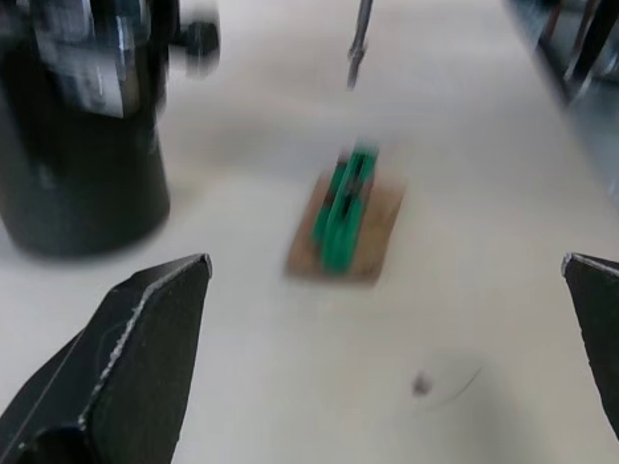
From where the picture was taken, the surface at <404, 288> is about 147mm away.
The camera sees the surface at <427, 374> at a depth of 126mm.
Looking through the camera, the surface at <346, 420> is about 116mm away.
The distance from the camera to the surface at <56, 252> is 149mm.
